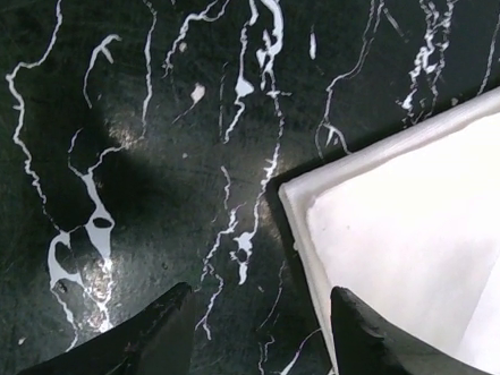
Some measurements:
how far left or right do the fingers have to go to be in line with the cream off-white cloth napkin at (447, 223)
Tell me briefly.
Maybe 11 centimeters right.
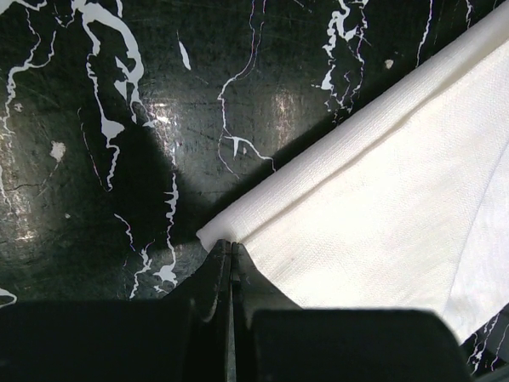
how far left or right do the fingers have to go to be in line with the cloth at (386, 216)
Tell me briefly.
Maybe 9 centimeters right.
